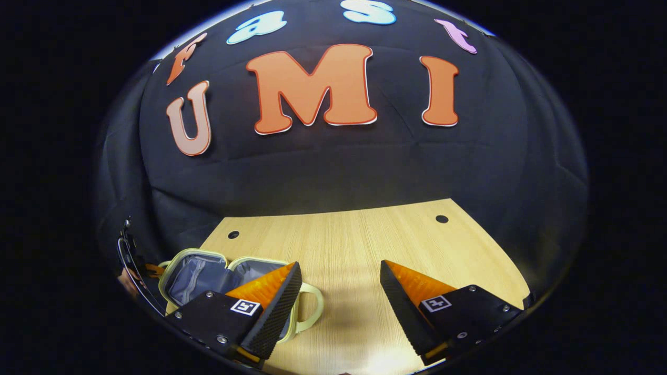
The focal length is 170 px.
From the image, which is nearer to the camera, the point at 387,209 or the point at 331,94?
the point at 331,94

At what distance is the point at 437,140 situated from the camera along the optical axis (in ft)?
1.61

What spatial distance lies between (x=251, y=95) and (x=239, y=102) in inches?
1.93

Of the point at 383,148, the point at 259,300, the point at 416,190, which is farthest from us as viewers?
the point at 416,190

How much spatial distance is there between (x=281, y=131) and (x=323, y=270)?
1.557 ft

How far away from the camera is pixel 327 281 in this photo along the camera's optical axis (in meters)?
0.39

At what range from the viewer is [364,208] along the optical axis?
0.67m

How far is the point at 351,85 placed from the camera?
0.39m

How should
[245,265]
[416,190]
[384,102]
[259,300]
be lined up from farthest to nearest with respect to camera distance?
1. [416,190]
2. [384,102]
3. [245,265]
4. [259,300]

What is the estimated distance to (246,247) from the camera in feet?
1.70

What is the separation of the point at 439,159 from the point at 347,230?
0.45 m

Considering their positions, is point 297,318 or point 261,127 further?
point 261,127

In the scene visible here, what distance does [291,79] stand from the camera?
37.3 cm

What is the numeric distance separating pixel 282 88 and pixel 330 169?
33.1 centimetres

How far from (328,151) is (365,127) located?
0.462 feet

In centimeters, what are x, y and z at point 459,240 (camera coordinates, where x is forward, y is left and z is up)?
(44.4, -44.0, -20.5)

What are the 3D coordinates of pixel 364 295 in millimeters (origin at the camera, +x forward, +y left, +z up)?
(337, -77, -304)

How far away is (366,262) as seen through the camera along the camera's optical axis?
17.38 inches

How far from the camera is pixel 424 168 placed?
558mm

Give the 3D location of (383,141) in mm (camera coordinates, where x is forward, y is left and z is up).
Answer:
(498, -156, 164)

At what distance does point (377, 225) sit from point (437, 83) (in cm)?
61.2

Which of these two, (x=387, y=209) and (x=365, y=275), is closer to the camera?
(x=365, y=275)

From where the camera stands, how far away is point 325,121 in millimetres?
453
